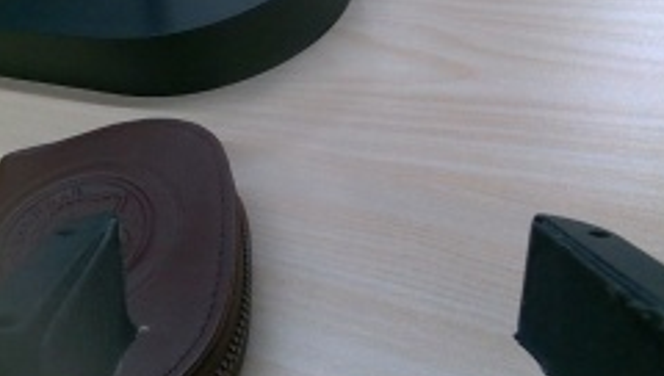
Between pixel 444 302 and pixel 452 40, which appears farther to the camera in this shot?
pixel 452 40

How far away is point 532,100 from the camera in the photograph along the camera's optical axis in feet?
0.722

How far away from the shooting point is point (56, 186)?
0.595 ft

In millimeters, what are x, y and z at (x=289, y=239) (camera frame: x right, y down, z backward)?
(-14, 16, -191)

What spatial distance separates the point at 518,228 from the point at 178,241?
100 mm

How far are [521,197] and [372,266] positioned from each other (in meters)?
0.052

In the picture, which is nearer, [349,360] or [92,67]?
[349,360]

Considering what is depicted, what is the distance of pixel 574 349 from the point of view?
0.087 metres

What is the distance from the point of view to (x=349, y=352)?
163 millimetres

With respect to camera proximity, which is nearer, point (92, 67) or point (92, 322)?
point (92, 322)

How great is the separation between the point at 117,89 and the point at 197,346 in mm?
147

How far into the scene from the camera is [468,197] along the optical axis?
194 mm

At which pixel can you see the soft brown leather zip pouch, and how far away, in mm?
(142,255), 158 mm

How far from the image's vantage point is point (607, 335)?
3.13 inches

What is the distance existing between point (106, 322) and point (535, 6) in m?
0.223

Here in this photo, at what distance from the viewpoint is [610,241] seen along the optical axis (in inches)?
3.50

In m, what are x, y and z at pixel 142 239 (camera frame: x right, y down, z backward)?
(-0.053, 0.014, -0.162)

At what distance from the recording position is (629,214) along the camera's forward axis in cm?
18.4
